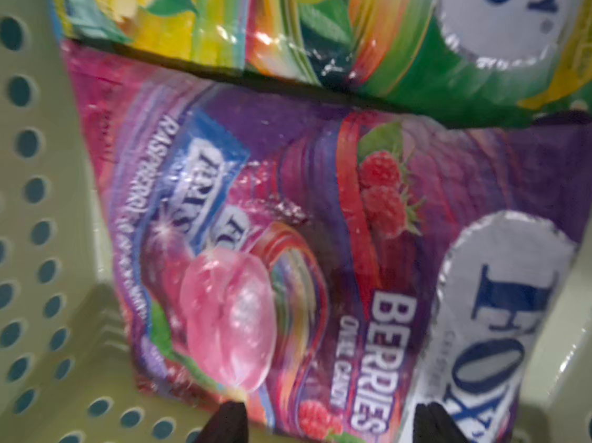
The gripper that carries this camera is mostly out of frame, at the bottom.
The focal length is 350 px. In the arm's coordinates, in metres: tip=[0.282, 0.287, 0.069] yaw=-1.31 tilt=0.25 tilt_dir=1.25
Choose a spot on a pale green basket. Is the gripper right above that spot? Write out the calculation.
Pale green basket: pixel (4, 425)
Spot straight below the gripper: (335, 381)
Gap right in the picture ≈ -0.116 m
Gap up in the picture ≈ -0.026 m
Picture right, in the arm's axes = (cos(yaw), sin(yaw)) = (cos(-1.31), sin(-1.31)) = (0.258, -0.966)
Picture up, in the arm's axes = (-sin(yaw), cos(yaw)) = (0.966, 0.258)
Move = gap right × picture right + gap up × picture up = -0.116 × (0.258, -0.966) + (-0.026) × (0.966, 0.258) = (-0.055, 0.105) m
Target = tip + move = (0.282, 0.287) + (-0.055, 0.105) = (0.227, 0.392) m
Length of the move = √((-0.055)² + 0.105²) = 0.119 m
Lined up (within 0.02 m)? 0.119 ≥ 0.02, so no
